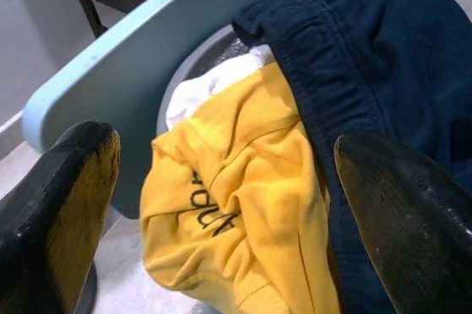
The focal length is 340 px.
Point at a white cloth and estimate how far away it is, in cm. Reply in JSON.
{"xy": [207, 86], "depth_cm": 29.5}
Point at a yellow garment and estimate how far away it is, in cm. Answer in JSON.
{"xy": [228, 200], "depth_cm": 22.4}
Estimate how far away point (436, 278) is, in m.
0.063
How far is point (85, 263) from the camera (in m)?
0.079
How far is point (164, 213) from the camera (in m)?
0.235
